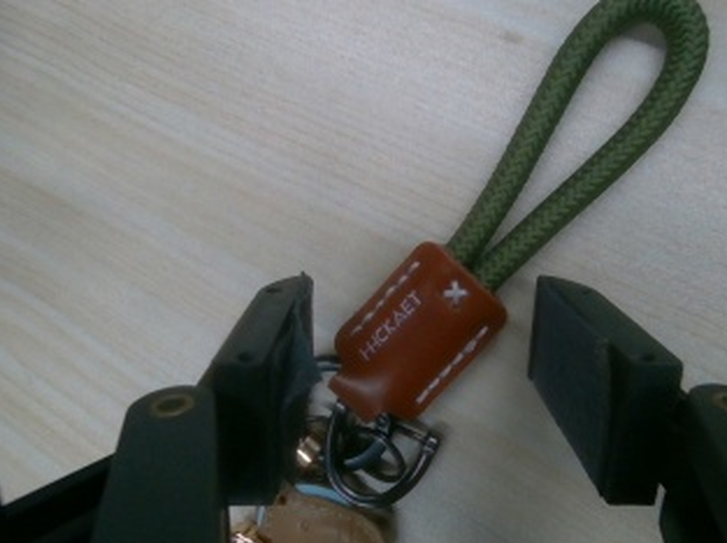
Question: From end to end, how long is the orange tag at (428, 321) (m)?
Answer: roughly 0.040 meters

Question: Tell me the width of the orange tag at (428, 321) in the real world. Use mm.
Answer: roughly 25 millimeters

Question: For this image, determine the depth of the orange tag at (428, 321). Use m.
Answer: roughly 0.106 meters

